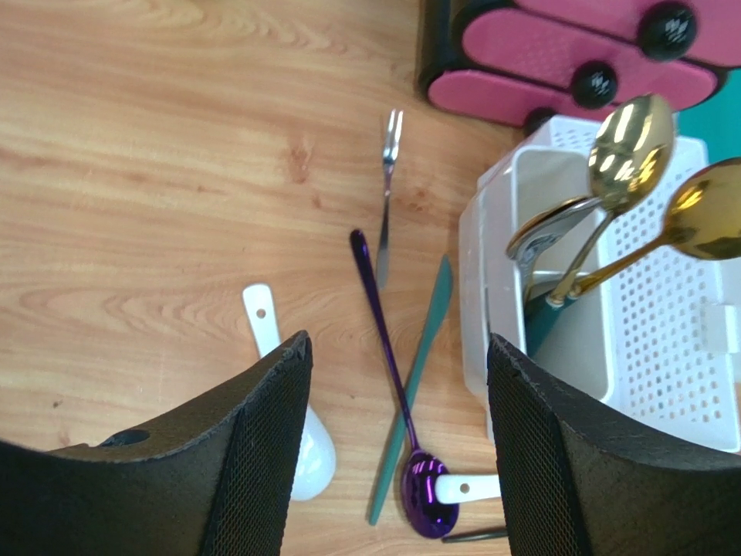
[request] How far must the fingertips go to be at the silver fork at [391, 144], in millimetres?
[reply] 255 millimetres
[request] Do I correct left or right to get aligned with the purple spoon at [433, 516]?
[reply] right
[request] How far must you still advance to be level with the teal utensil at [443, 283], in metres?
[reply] 0.155 metres
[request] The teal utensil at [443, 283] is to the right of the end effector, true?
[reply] yes
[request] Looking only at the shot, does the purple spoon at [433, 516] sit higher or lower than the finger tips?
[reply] lower
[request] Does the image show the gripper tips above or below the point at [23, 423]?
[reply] above
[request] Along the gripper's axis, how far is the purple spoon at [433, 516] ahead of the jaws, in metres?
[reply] 0.011 metres
